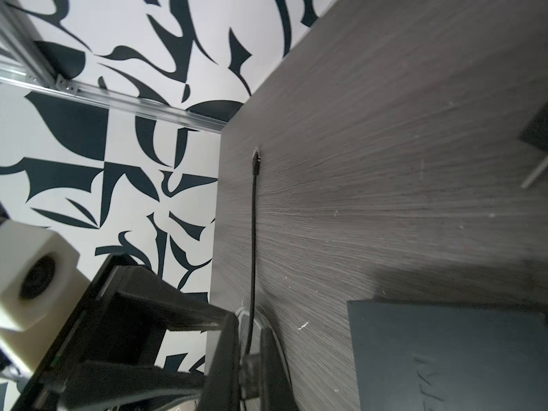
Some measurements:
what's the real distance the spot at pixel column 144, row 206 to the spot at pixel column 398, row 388 Around 64.9 cm.
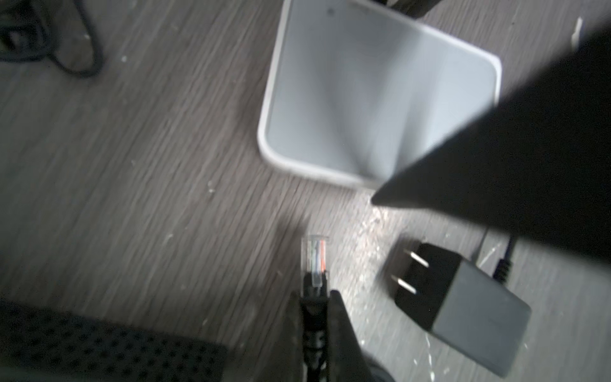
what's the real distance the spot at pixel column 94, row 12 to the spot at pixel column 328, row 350 Around 14.6 cm.
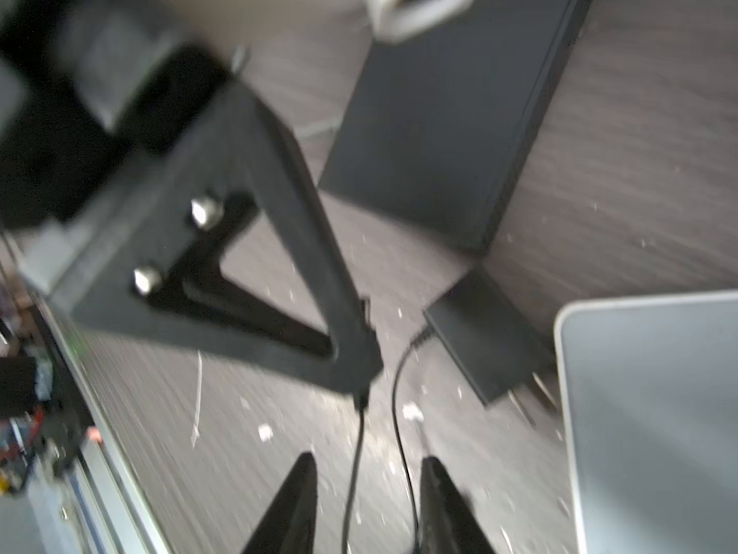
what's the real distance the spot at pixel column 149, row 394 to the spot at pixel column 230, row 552 Around 13.8 cm.
